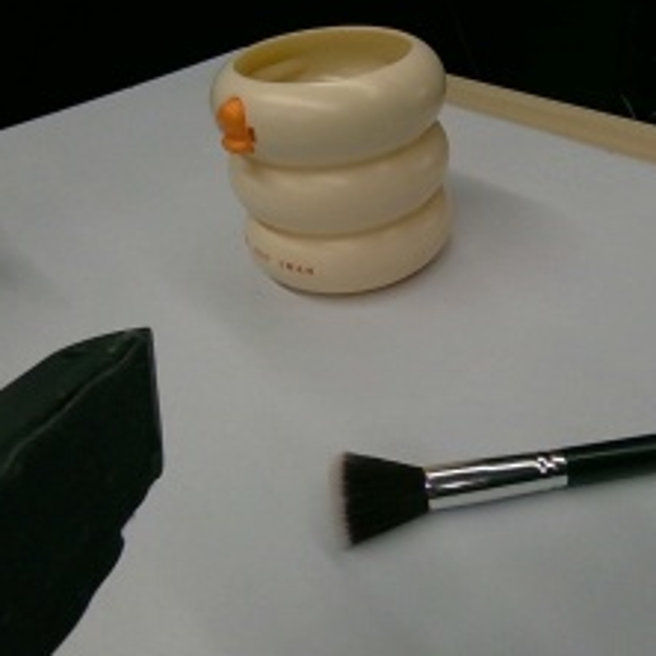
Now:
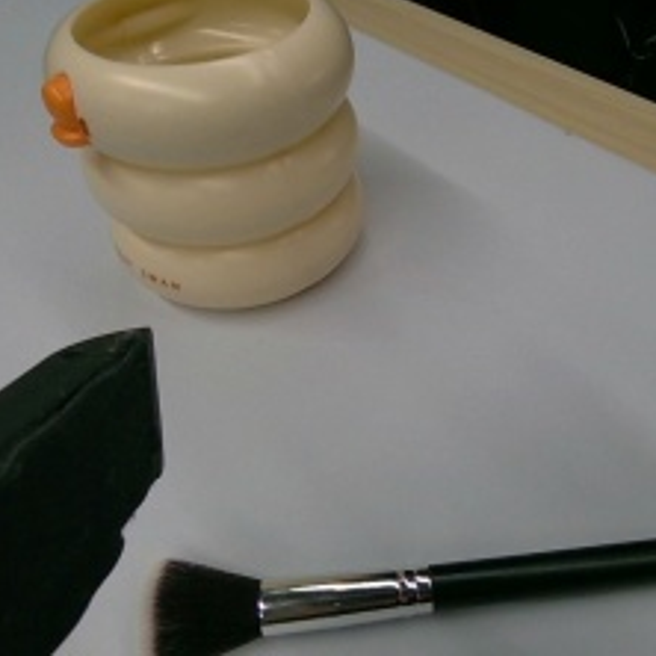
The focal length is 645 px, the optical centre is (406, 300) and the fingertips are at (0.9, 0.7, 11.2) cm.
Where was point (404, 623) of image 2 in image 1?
[543, 496]
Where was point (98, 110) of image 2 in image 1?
[261, 121]
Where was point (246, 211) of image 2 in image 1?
[367, 201]
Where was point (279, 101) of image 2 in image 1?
[390, 110]
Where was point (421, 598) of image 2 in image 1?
[557, 471]
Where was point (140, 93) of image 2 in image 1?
[288, 107]
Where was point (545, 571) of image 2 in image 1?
out of view
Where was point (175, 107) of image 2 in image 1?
[313, 116]
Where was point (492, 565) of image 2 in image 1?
[614, 446]
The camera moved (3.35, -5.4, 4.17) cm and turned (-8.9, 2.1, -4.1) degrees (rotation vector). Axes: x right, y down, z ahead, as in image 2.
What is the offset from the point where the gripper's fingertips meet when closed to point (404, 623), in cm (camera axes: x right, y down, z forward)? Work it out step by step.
In image 1: (543, 496)
Lens distortion: small
Corrected for the turn = (543, 496) rotated by (8.9, -2.1, 4.1) degrees = (504, 398)
Shift in y = 398 - 623 = -225 px
Pixels from centre = 398 - 300 = 98 px
Depth = (focal length * move down - pixels from centre * move ahead) / shift = (645 * (-5.4) - 98 * 4.17) / (-225) = (-3483 - 408.66) / (-225) = -3891.66 / (-225) = 17.3 cm
Right of the camera = (x - centre x) * depth / focal length = (404 - 406) * 17.3 / 645 = -0.1 cm
Down from the camera = (y - centre y) * depth / focal length = (623 - 300) * 17.3 / 645 = 8.7 cm
Offset = (right, down, depth) - fingertips = (-0.1, 8.7, 17.3) - (0.9, 0.7, 11.2) = (-1.0, 8.0, 6.1) cm
Is that point where the fingertips would close? no
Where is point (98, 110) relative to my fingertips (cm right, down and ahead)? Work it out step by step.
In image 1: (261, 121)
Lens distortion: small
Corrected for the turn = (261, 121) rotated by (8.9, -2.1, 4.1) degrees = (244, -7)
Shift in x = 244 - 98 = 146 px
Pixels from centre = 244 - 406 = -162 px
Depth = (focal length * move right - pixels from centre * move ahead) / shift = (645 * 3.35 - (-162) * 4.17) / 146 = (2160.75 - (-675.54)) / 146 = 2836.29 / 146 = 19.4 cm
Right of the camera = (x - centre x) * depth / focal length = (98 - 406) * 19.4 / 645 = -9.3 cm
Down from the camera = (y - centre y) * depth / focal length = (110 - 300) * 19.4 / 645 = -5.7 cm
Offset = (right, down, depth) - fingertips = (-9.3, -5.7, 19.4) - (0.9, 0.7, 11.2) = (-10.2, -6.4, 8.2) cm
Is that point where the fingertips would close? no
